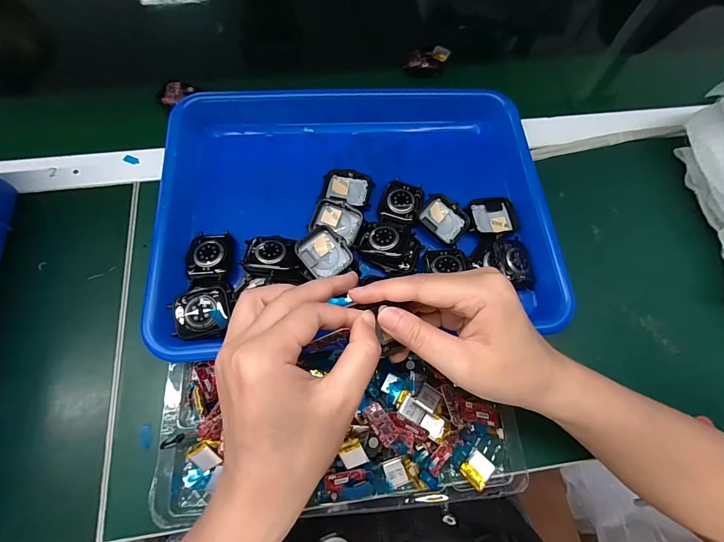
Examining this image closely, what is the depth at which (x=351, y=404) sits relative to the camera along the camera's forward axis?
17.7 cm

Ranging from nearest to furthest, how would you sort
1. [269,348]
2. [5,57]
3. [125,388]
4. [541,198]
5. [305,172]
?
[269,348] → [125,388] → [541,198] → [305,172] → [5,57]

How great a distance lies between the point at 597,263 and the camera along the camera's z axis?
1.069 feet

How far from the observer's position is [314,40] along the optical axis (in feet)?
3.358

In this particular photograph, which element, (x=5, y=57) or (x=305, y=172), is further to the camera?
(x=5, y=57)

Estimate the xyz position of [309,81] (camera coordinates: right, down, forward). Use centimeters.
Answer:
(-16.2, -58.8, 108.1)

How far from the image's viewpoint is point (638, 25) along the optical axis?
732 mm

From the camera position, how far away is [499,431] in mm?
259

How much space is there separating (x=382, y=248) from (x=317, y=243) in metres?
0.054

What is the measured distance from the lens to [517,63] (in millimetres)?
835

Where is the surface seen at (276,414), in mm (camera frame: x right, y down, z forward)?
(-39, 66, 161)

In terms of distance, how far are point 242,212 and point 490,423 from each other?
0.269m

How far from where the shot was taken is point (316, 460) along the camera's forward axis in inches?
6.58

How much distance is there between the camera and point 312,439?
0.546 feet

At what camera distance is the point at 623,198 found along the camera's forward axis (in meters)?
0.354

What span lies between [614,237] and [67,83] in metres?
1.637

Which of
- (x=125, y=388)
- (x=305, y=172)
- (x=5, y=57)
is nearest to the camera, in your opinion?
(x=125, y=388)

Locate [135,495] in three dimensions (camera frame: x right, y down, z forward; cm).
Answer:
(-16.3, 16.2, 25.1)

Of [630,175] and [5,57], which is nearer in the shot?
[630,175]

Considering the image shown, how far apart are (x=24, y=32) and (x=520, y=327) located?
1.616 metres

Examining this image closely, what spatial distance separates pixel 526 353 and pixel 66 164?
1.425 ft

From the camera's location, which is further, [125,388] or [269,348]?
[125,388]

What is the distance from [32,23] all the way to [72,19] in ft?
0.429
